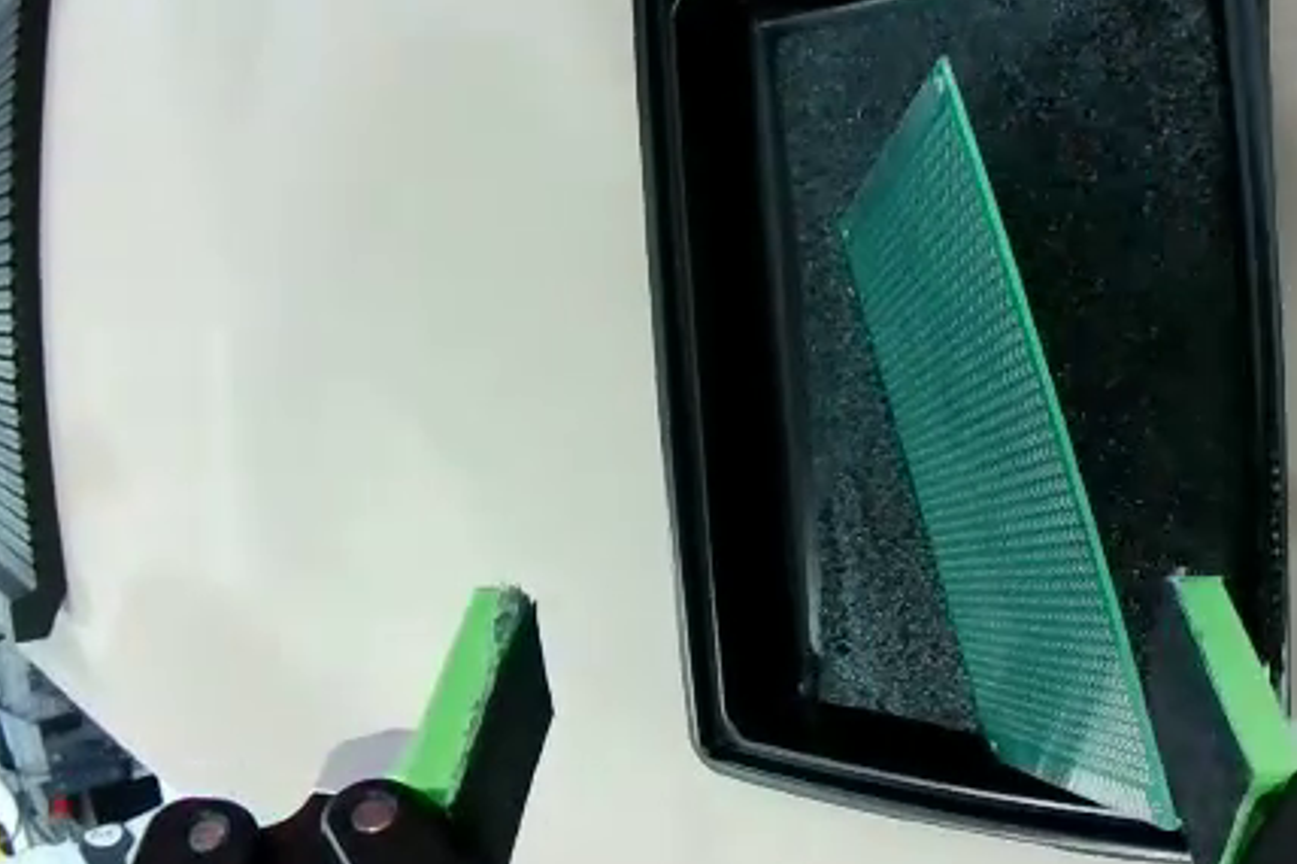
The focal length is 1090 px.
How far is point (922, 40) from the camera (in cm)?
22.3
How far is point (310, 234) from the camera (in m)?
0.38
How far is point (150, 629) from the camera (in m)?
0.52
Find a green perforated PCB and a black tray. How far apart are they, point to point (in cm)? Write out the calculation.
Green perforated PCB: pixel (965, 371), depth ≈ 19.6 cm
Black tray: pixel (762, 134), depth ≈ 24.8 cm
Difference across the image ≈ 6.4 cm
Depth difference = 24.8 − 19.6 = 5.2 cm
Straight-line distance = √(difference across the image² + depth difference²) = √(6.4² + 5.2²) = 8.2 cm
